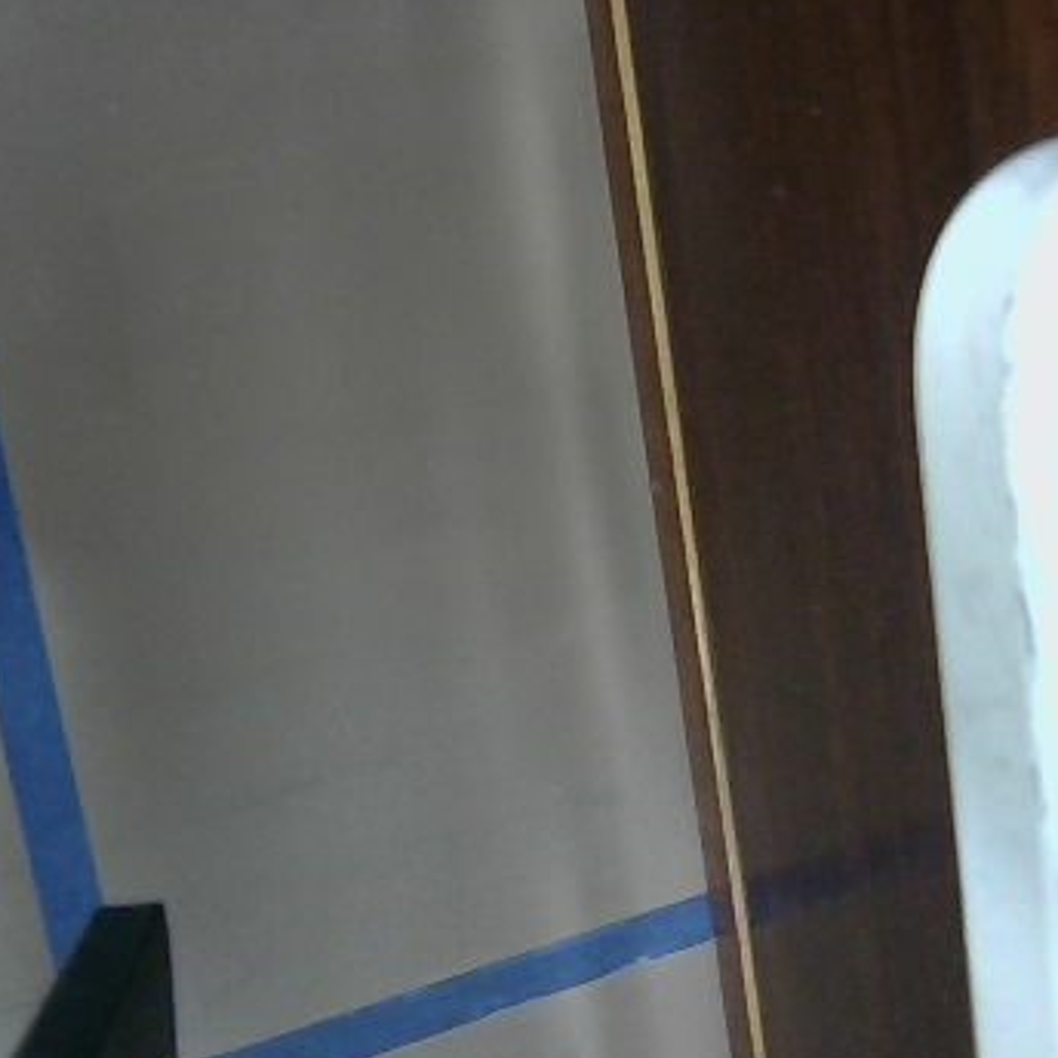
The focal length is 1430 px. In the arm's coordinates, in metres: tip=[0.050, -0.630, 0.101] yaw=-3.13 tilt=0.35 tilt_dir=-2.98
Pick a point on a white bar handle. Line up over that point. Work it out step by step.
White bar handle: at (1013, 595)
Where the gripper would land: (362, 702)
Error right in the image ≈ 0.020 m
Error up in the image ≈ 0.044 m
Image right, in the arm's axes = (cos(yaw), sin(yaw)) = (cos(-3.13), sin(-3.13)) = (-1.000, -0.012)
Image up, in the arm's axes = (-sin(yaw), cos(yaw)) = (0.012, -1.000)
Move = error right * image right + error up * image up = 0.020 * (-1.000, -0.012) + 0.044 * (0.012, -1.000) = (-0.019, -0.044) m
Target = tip + move = (0.050, -0.630) + (-0.019, -0.044) = (0.031, -0.674) m
Length of the move = sqrt((-0.019)^2 + (-0.044)^2) = 0.048 m
Lined up before moving (within 0.02 m)? 0.048 >= 0.02, so no
